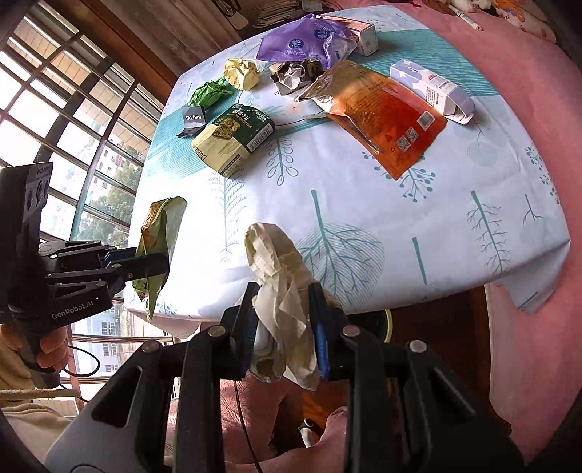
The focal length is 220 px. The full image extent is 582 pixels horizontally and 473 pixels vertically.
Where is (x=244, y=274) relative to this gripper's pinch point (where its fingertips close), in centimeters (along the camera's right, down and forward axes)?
(-4.4, 1.0, 9.5)

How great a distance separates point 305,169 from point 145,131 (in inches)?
33.61

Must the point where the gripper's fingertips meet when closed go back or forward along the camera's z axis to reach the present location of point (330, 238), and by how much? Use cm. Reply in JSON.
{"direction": "forward", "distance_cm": 7.3}

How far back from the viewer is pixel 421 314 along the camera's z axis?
64.4cm

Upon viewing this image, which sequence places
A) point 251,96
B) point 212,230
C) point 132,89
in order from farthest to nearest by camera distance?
1. point 132,89
2. point 251,96
3. point 212,230

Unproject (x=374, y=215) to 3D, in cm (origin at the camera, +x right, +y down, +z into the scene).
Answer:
(8.0, -1.2, 19.3)

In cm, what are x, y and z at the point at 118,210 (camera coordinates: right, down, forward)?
(-55.2, -5.9, 58.5)

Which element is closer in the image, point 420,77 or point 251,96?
point 420,77

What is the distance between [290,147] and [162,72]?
924mm

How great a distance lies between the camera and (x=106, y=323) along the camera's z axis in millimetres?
455

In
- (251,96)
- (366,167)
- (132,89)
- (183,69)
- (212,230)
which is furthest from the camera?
(183,69)

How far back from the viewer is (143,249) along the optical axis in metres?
0.175

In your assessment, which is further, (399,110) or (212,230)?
(212,230)

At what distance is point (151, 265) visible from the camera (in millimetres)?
172

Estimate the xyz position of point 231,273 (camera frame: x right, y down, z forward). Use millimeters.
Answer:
(-59, 47, 230)

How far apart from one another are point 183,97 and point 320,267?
1.700 feet

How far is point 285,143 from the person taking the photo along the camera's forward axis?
258mm

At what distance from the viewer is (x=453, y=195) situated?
0.549 feet

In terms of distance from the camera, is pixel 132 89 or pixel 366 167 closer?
pixel 366 167

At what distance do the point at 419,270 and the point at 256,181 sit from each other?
196 mm

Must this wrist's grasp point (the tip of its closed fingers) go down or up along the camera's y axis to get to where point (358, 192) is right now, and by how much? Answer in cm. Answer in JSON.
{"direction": "up", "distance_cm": 7.1}

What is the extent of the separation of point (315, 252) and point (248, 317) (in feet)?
0.395

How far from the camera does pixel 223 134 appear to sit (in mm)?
250

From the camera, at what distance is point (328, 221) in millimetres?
208

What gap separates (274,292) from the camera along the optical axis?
10.0 centimetres

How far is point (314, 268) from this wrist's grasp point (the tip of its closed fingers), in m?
0.075

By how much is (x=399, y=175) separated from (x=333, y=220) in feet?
0.265
